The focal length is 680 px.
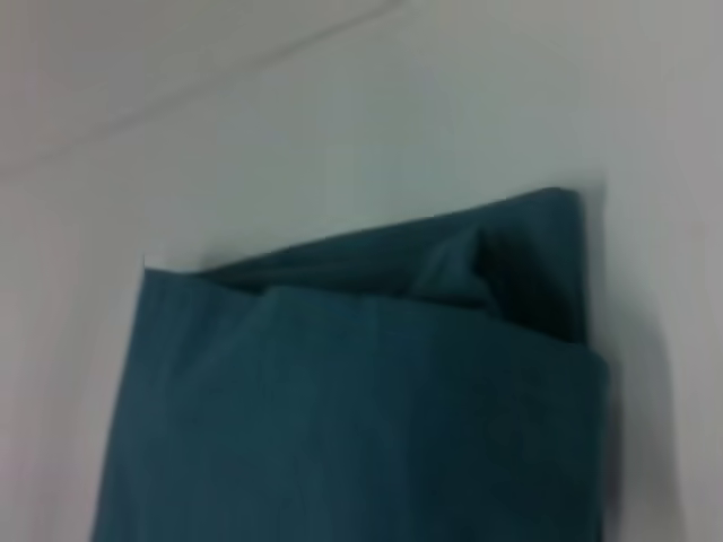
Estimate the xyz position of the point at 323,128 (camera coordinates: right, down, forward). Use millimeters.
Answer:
(-24, -78, 367)

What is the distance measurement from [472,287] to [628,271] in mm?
58

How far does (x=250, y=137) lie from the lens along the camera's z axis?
406mm

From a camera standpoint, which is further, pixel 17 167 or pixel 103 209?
pixel 17 167

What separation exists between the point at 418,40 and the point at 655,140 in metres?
0.136

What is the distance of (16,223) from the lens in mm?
560

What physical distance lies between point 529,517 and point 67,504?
32.0 centimetres

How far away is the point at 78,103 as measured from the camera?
1.803ft

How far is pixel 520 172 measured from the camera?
28.6 centimetres

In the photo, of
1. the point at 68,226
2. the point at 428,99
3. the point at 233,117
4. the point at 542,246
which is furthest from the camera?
the point at 68,226

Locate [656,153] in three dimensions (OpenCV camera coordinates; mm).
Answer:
(106, -45, 254)

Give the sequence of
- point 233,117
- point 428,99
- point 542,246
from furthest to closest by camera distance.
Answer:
1. point 233,117
2. point 428,99
3. point 542,246

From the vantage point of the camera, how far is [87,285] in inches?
18.56

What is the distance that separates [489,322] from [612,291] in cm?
5.3

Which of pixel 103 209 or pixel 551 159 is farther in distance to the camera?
pixel 103 209

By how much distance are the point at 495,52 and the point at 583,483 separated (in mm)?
191

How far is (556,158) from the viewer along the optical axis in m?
0.278

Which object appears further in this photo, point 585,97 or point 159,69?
point 159,69

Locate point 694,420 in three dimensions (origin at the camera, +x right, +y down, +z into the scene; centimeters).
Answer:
(10.4, 4.7, 22.1)

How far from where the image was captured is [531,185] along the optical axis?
0.920 ft

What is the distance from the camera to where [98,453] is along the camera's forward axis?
0.415 m

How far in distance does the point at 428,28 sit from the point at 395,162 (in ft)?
0.230

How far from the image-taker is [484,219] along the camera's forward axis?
274 millimetres
